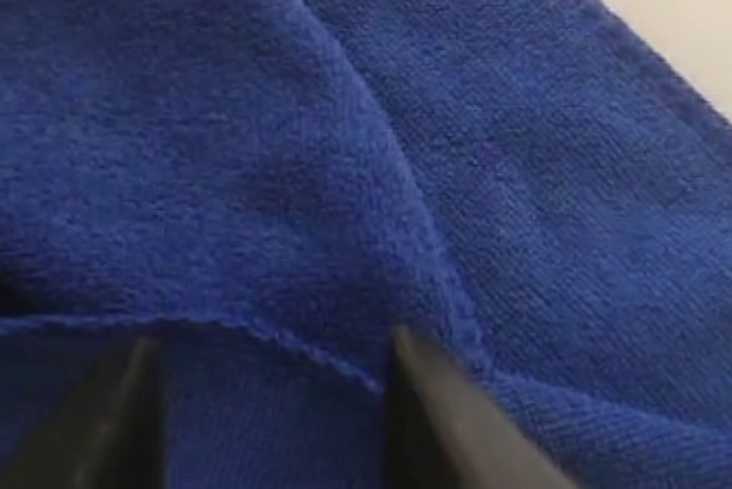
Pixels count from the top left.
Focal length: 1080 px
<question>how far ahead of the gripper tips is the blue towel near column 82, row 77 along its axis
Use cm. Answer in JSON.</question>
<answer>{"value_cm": 7.4}</answer>
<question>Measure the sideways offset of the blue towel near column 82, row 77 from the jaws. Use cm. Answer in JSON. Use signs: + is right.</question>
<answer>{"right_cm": -3.1}</answer>
